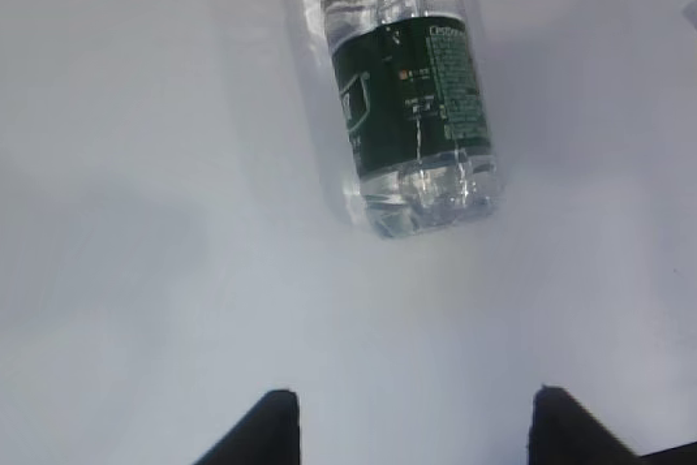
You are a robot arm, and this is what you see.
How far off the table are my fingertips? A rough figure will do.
The tips are 0.19 m up.
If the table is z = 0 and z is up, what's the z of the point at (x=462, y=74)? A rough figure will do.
It's 0.05 m up.
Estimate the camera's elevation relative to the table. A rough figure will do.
It's 0.31 m up.
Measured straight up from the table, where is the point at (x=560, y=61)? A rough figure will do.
It's 0.00 m up.
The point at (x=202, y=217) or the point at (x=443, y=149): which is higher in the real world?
The point at (x=443, y=149) is higher.
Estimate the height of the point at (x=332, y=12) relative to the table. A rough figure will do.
Its height is 0.04 m.
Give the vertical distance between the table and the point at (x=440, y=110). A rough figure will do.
It's 0.06 m up.
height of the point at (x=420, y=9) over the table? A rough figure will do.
Its height is 0.06 m.
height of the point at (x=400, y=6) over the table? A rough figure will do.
It's 0.06 m up.
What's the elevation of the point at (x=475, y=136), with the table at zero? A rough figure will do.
Its height is 0.05 m.
